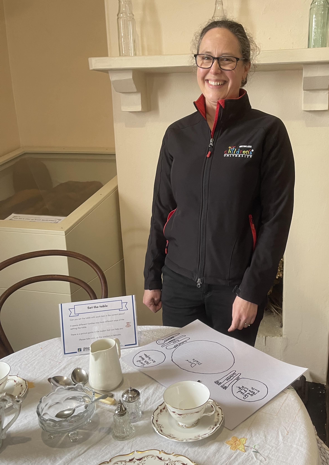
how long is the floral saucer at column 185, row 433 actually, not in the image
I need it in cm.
~15.0 cm.
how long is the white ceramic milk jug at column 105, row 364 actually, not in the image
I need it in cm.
~12.3 cm.
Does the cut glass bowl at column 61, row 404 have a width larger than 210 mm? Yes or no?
No.
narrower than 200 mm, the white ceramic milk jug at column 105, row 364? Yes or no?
Yes.
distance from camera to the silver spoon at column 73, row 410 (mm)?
~1516 mm.
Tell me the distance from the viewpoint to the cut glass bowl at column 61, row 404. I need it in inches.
~61.5 in.
